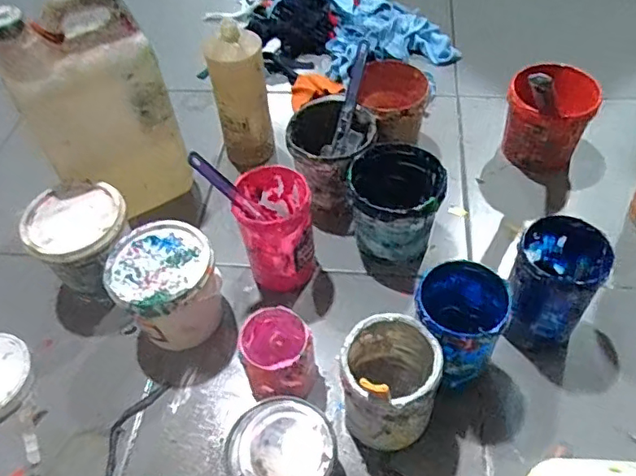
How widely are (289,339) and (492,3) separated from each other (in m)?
0.904

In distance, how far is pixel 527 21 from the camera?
1.156 meters

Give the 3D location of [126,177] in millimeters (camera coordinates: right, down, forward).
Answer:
(-264, -83, 771)

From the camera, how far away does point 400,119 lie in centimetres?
81.9

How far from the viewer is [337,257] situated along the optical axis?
1001 mm

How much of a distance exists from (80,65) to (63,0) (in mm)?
74

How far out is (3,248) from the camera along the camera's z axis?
86.0 cm

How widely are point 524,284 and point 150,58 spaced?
531 mm

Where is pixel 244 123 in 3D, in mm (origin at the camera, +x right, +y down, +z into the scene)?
(-111, -174, 848)

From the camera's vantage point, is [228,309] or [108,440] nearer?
[108,440]

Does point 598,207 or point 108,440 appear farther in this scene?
point 598,207

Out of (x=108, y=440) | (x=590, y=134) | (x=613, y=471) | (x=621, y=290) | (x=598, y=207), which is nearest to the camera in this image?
(x=613, y=471)

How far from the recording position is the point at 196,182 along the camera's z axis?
2.891 ft

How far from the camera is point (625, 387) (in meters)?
0.662

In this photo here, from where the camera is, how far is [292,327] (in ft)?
2.219

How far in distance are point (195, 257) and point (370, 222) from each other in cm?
23.1

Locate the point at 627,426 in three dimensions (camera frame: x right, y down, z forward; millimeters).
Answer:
(351, 214, 635)

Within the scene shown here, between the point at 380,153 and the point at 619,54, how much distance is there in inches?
24.54

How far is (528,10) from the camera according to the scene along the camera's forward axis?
1.179 metres

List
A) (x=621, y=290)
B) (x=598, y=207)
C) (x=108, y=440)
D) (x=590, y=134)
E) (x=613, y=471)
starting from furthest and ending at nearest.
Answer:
(x=590, y=134), (x=598, y=207), (x=621, y=290), (x=108, y=440), (x=613, y=471)

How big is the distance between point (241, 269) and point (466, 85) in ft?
1.804

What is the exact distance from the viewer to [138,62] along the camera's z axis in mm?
686
